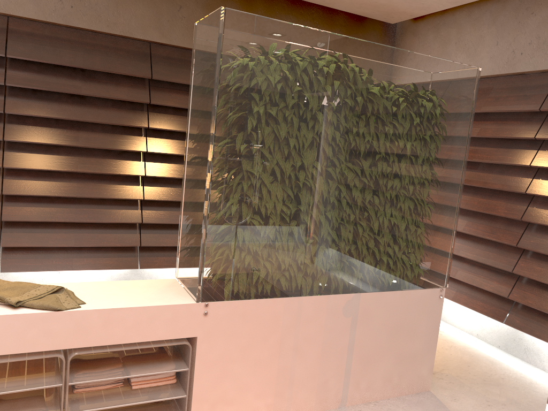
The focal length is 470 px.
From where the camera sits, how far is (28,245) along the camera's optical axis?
136 inches

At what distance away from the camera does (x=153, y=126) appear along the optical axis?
372 cm

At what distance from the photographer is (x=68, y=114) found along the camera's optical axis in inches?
136

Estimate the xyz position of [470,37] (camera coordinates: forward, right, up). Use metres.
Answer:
(3.86, 1.60, 1.36)

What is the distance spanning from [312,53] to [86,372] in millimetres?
1625

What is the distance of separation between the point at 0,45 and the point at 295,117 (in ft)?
7.77

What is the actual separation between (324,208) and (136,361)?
3.50 feet

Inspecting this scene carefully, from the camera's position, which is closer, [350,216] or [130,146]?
[350,216]

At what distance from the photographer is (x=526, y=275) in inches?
129

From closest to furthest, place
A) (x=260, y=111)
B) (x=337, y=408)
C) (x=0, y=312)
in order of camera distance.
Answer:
(x=0, y=312), (x=260, y=111), (x=337, y=408)

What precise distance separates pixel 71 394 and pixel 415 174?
1874 mm

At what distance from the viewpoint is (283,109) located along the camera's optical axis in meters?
2.03

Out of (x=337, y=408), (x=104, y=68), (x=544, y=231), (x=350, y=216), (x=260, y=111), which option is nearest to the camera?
(x=260, y=111)

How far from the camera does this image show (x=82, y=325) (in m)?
1.81

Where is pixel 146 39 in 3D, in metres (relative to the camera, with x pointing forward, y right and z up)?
(3.67, -0.98, 1.28)

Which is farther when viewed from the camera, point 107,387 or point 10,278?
point 10,278

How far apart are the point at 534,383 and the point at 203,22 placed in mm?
2837

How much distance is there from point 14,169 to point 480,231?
11.5 ft

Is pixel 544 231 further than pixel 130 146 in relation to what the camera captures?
No

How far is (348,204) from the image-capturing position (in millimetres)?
2257

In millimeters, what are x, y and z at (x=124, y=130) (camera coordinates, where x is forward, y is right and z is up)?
(3705, -1164, 587)

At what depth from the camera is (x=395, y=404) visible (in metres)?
2.52

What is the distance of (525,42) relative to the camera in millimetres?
3413
